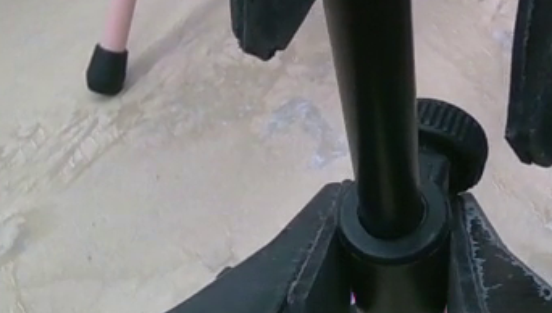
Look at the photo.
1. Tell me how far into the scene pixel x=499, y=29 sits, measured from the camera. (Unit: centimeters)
~37.2 cm
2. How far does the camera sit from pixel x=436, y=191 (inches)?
~4.6 in
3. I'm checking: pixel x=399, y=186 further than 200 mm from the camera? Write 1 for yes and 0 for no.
0
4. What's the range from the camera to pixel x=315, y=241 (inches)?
~4.4 in
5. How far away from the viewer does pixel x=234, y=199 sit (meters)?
~0.345 m
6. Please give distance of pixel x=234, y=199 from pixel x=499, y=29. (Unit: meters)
~0.170 m
